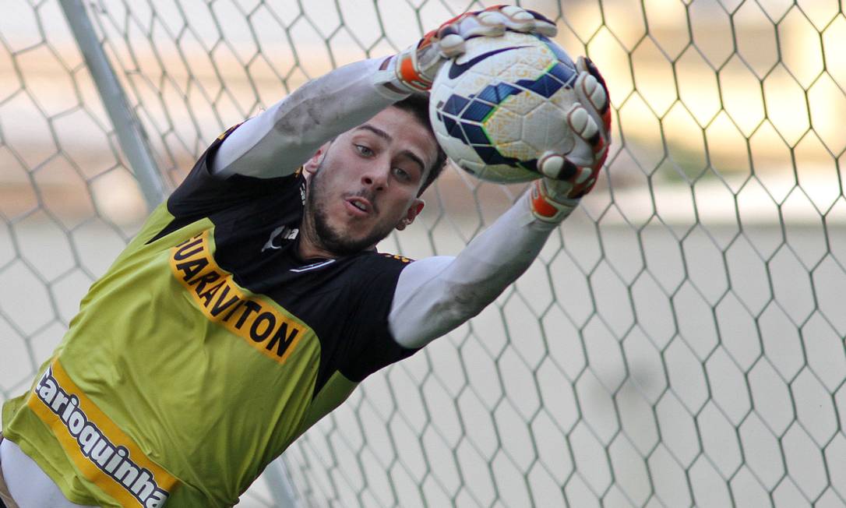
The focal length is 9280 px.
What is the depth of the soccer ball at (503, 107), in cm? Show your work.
Edges: (507, 31), (507, 183)
Physical size ≈ 22.3 cm
Apparent size = 183 − 31 = 152 px
Distance = focal length × physical size ÷ apparent size = 9280 × 22.3 ÷ 152 = 1361.5 cm
